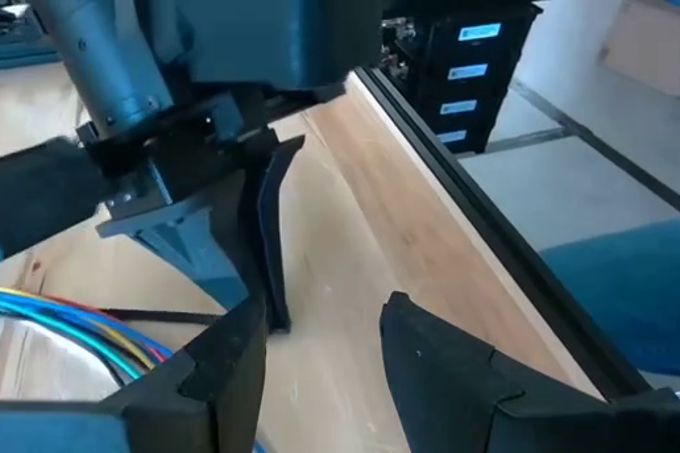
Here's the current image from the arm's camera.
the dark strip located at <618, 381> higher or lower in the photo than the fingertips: Lower.
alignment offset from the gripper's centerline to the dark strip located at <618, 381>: Right: 12 centimeters, down: 5 centimeters.
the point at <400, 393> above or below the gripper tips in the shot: Below.
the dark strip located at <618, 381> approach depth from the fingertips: 4 centimeters.
